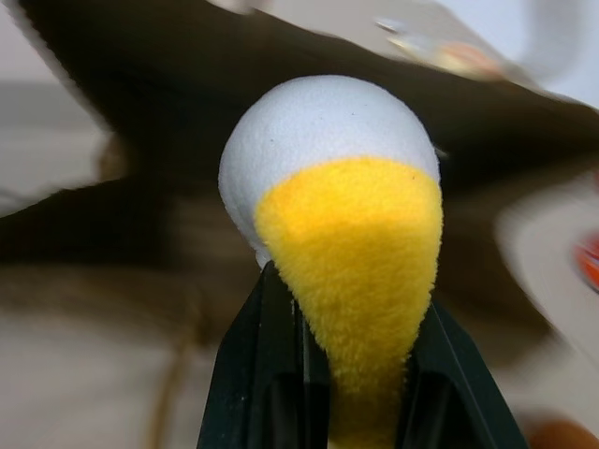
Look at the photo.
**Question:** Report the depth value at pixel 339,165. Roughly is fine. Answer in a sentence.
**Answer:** In this image, the depth of pixel 339,165 is roughly 6 cm.

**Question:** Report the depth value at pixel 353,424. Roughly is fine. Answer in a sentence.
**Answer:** In this image, the depth of pixel 353,424 is roughly 6 cm.

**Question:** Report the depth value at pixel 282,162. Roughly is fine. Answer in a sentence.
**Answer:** In this image, the depth of pixel 282,162 is roughly 7 cm.

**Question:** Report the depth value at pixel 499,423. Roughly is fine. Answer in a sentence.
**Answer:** In this image, the depth of pixel 499,423 is roughly 5 cm.

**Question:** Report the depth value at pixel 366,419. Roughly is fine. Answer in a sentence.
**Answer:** In this image, the depth of pixel 366,419 is roughly 6 cm.

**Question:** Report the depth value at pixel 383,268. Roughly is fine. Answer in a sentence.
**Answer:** In this image, the depth of pixel 383,268 is roughly 6 cm.

